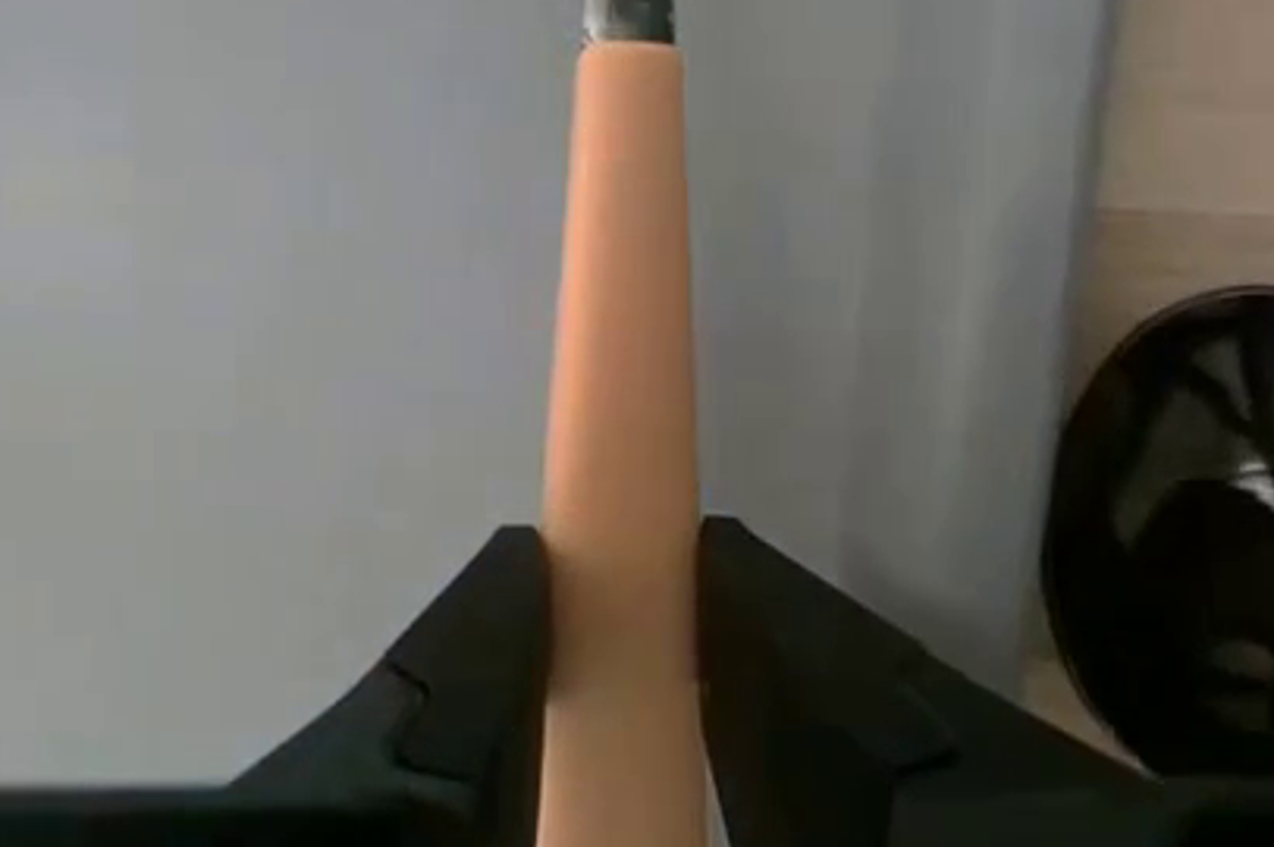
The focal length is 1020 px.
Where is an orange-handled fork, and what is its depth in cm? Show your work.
Position in the image: (613, 299)
Edge pixels: (550, 392), (695, 392)
Apparent span = 695 - 550 = 145 px
Physical span ≈ 1.4 cm
Distance = focal length * physical span / apparent span = 1020 * 1.4 / 145 = 9.8 cm
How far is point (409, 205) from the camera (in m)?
0.130
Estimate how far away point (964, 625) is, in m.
0.111
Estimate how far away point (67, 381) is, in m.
0.165
